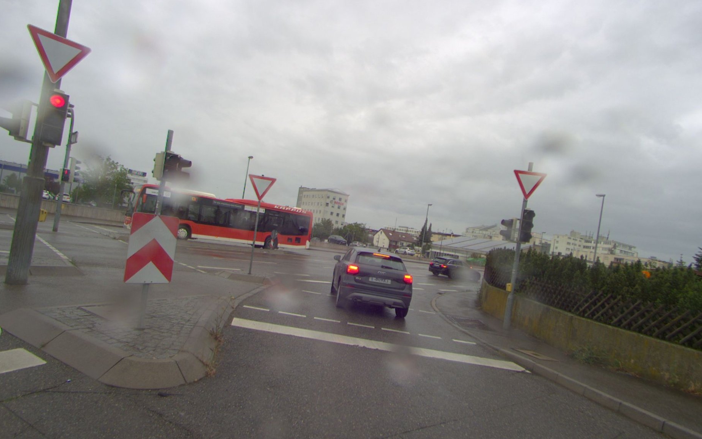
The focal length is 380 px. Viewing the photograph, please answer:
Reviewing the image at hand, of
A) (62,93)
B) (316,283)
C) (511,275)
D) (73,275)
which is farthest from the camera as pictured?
(316,283)

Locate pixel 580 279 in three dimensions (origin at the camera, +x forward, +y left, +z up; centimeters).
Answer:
(828, -509, -128)

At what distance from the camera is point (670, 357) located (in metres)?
6.01

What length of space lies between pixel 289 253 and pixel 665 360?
23302 millimetres

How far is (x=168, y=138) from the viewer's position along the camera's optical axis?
8.33 metres

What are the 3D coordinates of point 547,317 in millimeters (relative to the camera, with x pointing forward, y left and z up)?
(8770, -4634, -2226)

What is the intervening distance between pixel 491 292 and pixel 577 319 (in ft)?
15.4

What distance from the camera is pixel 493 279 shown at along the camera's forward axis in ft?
40.8

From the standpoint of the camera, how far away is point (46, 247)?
37.0 feet

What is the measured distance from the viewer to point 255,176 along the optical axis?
1130 centimetres

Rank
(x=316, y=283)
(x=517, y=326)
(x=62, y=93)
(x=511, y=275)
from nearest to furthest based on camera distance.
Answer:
(x=62, y=93) < (x=517, y=326) < (x=511, y=275) < (x=316, y=283)

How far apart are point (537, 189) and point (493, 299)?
12.8 feet

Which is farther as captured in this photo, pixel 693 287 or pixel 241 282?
pixel 241 282

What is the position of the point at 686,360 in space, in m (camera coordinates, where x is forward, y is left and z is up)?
(5.79, -5.27, -2.14)

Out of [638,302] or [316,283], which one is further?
[316,283]

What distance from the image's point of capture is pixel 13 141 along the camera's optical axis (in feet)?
19.4

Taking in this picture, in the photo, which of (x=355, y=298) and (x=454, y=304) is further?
(x=454, y=304)

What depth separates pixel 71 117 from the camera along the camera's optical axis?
6454 mm

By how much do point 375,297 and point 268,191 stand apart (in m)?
4.88

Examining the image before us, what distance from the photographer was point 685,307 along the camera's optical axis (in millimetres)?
6106

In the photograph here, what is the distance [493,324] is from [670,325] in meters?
4.48

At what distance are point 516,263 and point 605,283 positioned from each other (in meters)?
3.99

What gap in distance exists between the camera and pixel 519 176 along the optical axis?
9.88m
